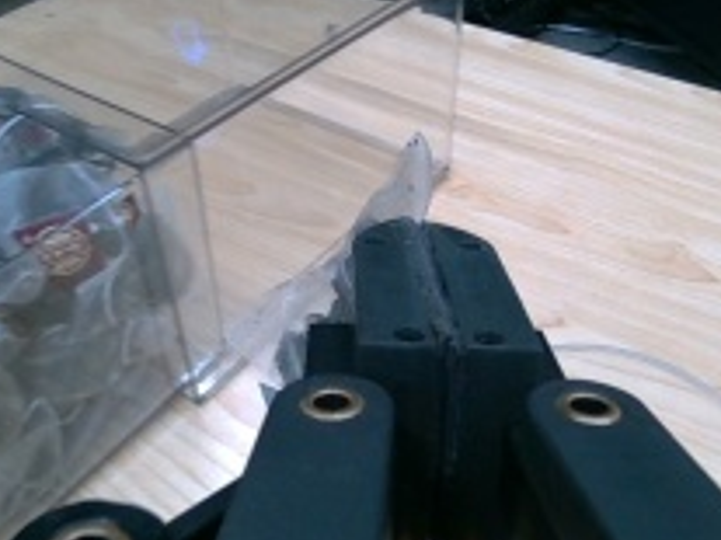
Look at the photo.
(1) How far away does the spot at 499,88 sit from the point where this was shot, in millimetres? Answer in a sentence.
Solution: In camera coordinates, the spot at 499,88 has a depth of 461 mm.
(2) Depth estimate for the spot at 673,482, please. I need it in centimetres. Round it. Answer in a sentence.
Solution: The spot at 673,482 has a depth from the camera of 6 cm.
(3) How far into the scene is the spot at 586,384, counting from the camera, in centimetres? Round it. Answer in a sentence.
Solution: Relative to the camera, the spot at 586,384 sits at a depth of 8 cm.
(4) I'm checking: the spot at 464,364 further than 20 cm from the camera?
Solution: Nope.
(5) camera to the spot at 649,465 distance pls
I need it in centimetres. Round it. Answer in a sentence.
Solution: The spot at 649,465 has a depth from the camera of 7 cm.
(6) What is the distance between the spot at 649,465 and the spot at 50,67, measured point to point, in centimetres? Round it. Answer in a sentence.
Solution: The distance separating the spot at 649,465 and the spot at 50,67 is roughly 35 cm.
